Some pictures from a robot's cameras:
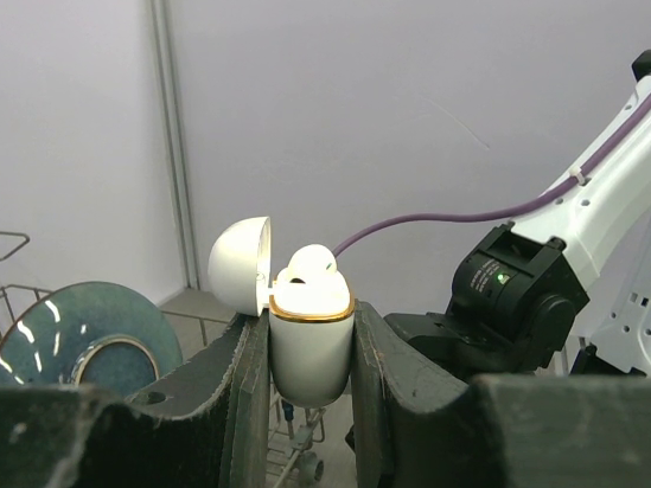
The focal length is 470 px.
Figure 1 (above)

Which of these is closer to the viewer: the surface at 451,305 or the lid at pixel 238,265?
The lid at pixel 238,265
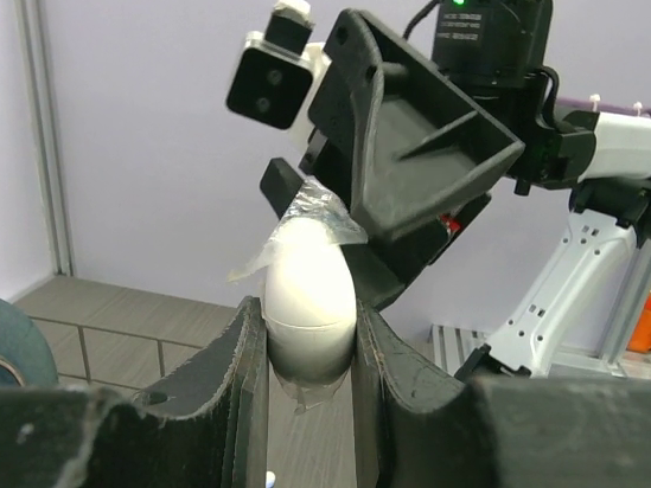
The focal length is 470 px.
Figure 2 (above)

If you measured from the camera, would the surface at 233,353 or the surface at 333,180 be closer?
The surface at 233,353
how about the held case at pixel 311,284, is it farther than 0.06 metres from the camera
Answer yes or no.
Yes
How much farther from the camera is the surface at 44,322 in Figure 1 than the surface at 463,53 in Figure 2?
0.154 metres
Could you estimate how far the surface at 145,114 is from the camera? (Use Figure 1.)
0.861 metres
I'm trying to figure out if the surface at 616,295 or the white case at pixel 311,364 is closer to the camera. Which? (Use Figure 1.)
The white case at pixel 311,364
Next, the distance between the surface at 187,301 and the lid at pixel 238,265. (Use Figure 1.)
0.872 metres
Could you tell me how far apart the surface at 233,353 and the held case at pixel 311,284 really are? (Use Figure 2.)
0.027 metres
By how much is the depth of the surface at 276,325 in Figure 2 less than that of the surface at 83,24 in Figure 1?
0.605 metres
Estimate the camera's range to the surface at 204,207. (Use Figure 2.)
0.826 metres
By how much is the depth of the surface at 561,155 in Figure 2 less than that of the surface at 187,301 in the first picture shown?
0.645 metres
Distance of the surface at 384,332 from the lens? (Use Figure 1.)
0.109 metres
